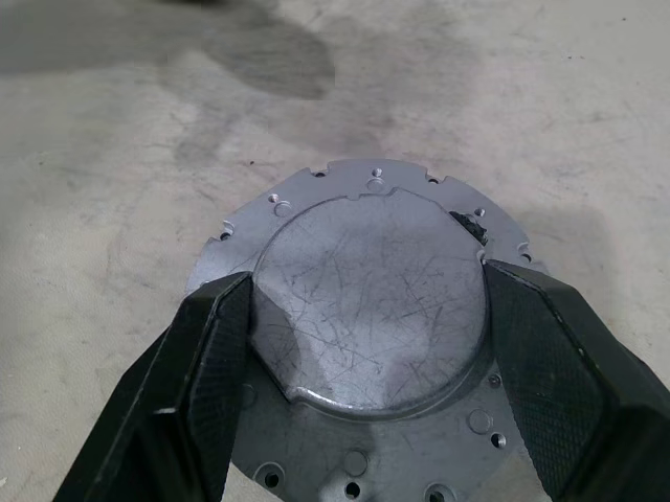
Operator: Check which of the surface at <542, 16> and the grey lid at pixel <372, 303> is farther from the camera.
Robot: The surface at <542, 16>.
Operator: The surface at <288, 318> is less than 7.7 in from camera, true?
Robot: Yes.
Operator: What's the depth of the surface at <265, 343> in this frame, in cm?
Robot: 9.4 cm.
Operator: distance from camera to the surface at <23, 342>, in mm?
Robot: 137 mm.
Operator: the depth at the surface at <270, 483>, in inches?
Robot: 3.3 in.
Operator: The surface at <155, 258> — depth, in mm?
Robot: 152 mm.
